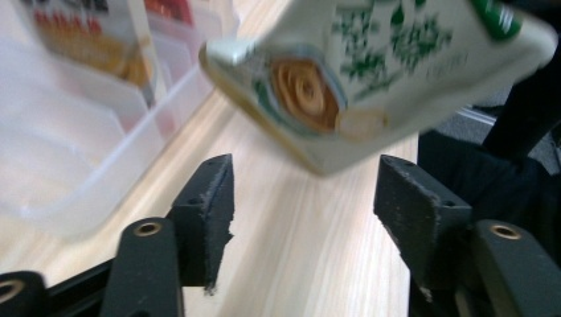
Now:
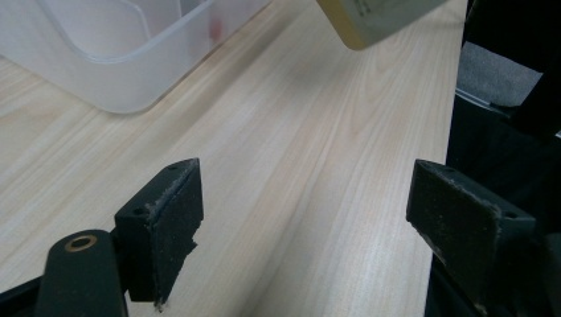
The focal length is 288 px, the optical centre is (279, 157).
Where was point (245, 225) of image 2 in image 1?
out of view
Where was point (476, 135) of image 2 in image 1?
[452, 169]
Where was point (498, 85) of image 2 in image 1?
hidden
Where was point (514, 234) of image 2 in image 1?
on the gripper
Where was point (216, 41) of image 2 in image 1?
[171, 134]
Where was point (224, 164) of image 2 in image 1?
hidden
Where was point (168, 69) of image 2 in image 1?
[119, 184]
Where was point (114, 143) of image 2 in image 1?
[69, 271]
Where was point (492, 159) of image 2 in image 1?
[471, 193]
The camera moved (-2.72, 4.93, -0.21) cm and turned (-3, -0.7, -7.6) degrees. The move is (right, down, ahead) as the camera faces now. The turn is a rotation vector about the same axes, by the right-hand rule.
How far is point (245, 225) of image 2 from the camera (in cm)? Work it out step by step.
Match in image 1: out of view, so can't triangulate
Estimated depth ≈ 15.6 cm
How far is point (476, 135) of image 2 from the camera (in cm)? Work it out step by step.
Match in image 1: (452, 169)
Lens distortion: small
Without the rotation = (452, 169) rotated by (3, 0.7, 7.6) degrees = (454, 177)
Shift in y = 177 - 135 = 42 px
Pixels from centre = 177 - 157 = 20 px
Depth = (focal length · move down - pixels from centre · move ahead) / shift = (288 · 4.93 - 20 · (-0.21)) / 42 = (1419.84 - (-4.2)) / 42 = 1424.04 / 42 = 33.9 cm
